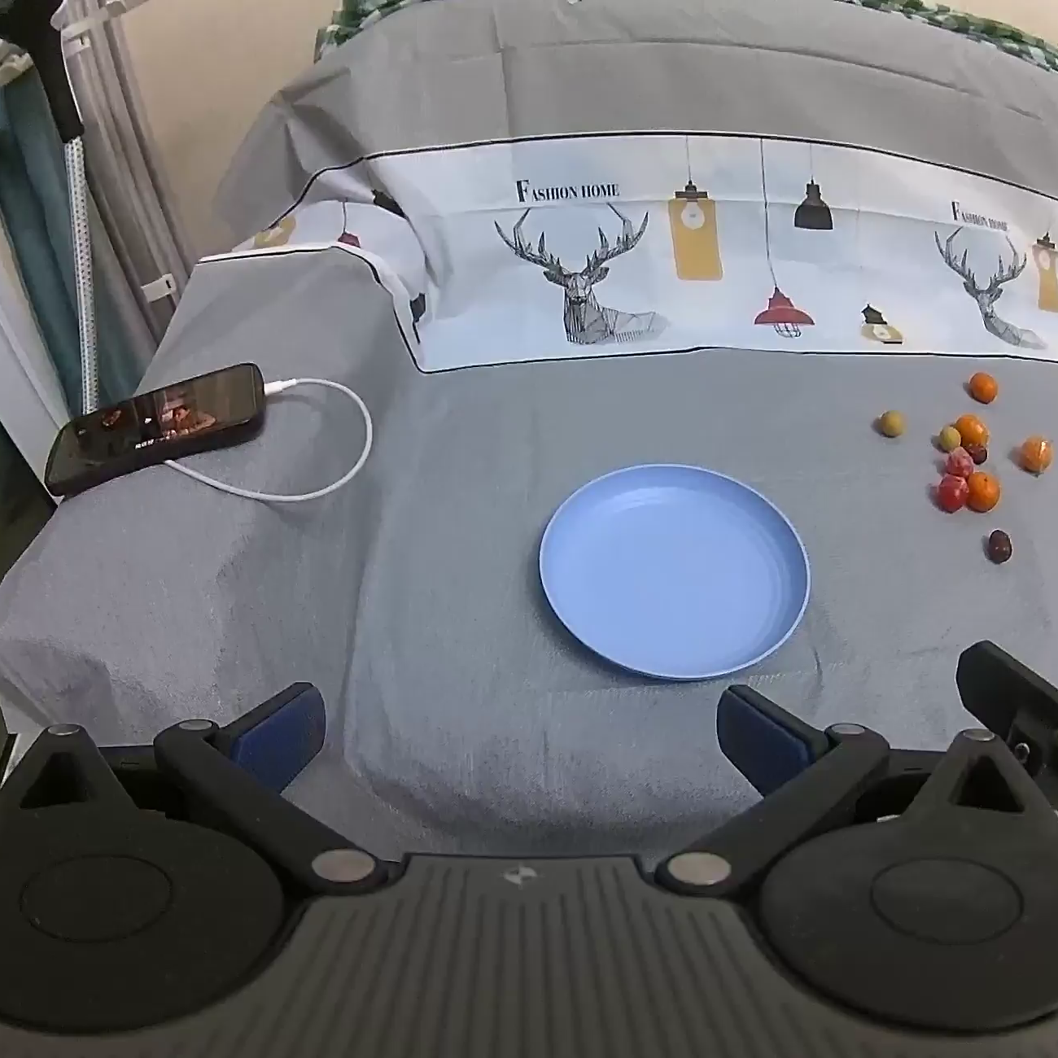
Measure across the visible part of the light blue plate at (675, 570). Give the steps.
Actual size ≈ 20.1 cm
Edge pixels: (540, 548), (808, 595)
Apparent size = √((808 - 540)² + (595 - 548)²) = 272 px
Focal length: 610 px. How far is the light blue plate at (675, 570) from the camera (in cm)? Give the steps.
Distance from the camera = focal length · actual size / apparent size = 610 · 20.1 / 272 = 45.1 cm
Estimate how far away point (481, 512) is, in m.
0.510
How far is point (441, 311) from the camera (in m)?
0.693
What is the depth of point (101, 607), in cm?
26.4
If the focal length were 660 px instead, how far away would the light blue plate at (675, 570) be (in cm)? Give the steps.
Distance from the camera = focal length · actual size / apparent size = 660 · 20.1 / 272 = 48.8 cm
